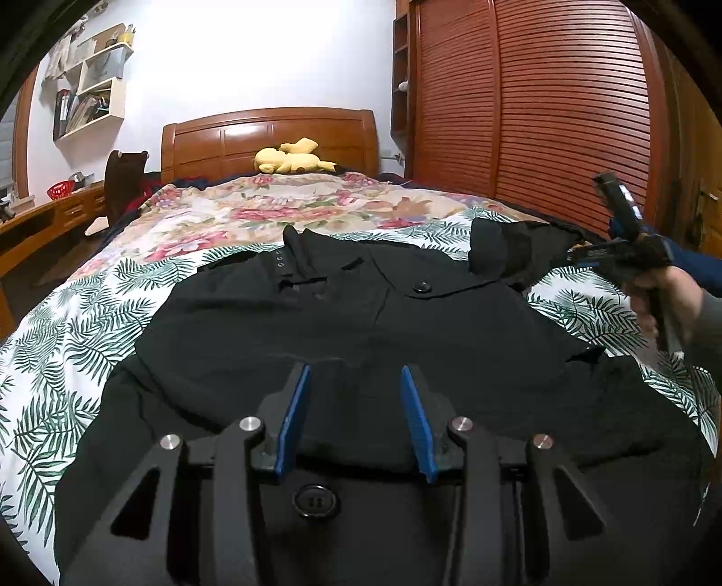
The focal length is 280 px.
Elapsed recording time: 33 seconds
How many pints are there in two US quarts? There are four pints in two US quarts.
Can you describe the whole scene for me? This is a bedroom with a wooden bed, and a large black garment is spread out over patterned bedding. A yellow plush toy lies near the head of the bed, with a desk and wall shelves on the left and a tall wooden closet on the right. A hand at the right edge holds a black device, and open gripper jaws with blue pads are in the foreground.
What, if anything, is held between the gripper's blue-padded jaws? Nothing; the jaws are open.
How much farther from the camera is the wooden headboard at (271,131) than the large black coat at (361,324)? 119.7 cm, approximately.
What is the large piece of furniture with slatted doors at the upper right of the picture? It is a reddish-brown wooden wardrobe.
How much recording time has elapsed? The elapsed recording time is 33 seconds.
